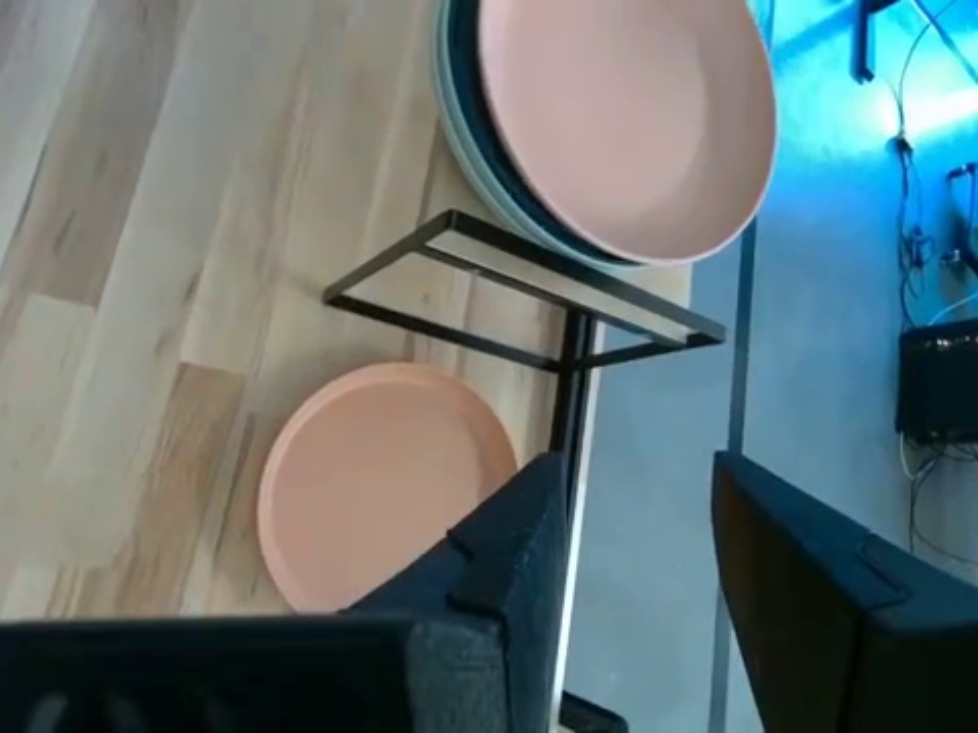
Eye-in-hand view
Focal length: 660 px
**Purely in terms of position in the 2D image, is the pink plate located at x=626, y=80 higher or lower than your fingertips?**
higher

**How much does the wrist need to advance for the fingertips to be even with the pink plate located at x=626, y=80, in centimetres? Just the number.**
32.2

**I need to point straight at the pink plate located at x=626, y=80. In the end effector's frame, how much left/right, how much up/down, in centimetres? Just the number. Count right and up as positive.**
[1.1, 7.7]

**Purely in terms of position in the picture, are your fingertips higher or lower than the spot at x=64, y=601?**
higher

